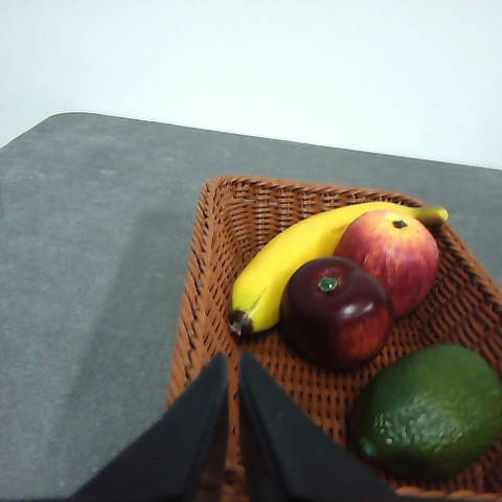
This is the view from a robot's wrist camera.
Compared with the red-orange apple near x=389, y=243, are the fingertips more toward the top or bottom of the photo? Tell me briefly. The fingertips are nearer the bottom of the photo than the red-orange apple near x=389, y=243.
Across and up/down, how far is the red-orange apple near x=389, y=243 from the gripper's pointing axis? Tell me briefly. Go 10.2 centimeters right and 3.4 centimeters down.
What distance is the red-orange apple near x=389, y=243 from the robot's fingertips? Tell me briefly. About 21.9 centimeters from the red-orange apple near x=389, y=243.
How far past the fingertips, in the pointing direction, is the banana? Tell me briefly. Estimated 22.4 centimeters.
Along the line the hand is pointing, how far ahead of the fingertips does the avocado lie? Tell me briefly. About 7.0 centimeters.
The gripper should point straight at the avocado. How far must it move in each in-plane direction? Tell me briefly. Translate 8.6 centimeters right and 7.2 centimeters down.
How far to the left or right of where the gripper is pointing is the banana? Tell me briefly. That's 5.7 centimeters right.
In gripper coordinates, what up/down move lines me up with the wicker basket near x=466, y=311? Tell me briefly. Shift 7.3 centimeters down.
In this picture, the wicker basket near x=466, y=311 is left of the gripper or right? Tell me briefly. Right, that's it.
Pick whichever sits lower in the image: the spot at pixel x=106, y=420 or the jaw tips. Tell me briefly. The spot at pixel x=106, y=420 is lower in the image.
